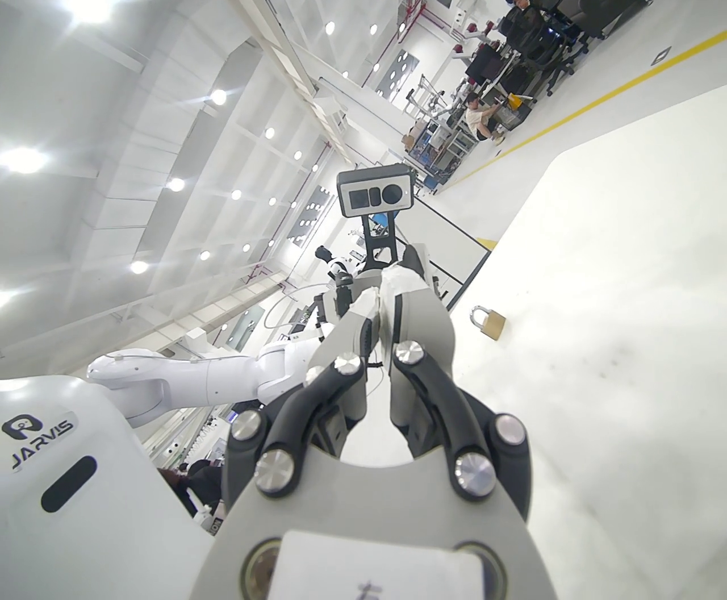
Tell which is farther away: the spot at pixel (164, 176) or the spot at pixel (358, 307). I think the spot at pixel (164, 176).
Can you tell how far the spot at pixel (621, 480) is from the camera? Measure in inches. Depth: 7.7 inches.
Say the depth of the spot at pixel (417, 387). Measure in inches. The spot at pixel (417, 387) sits about 3.1 inches away.
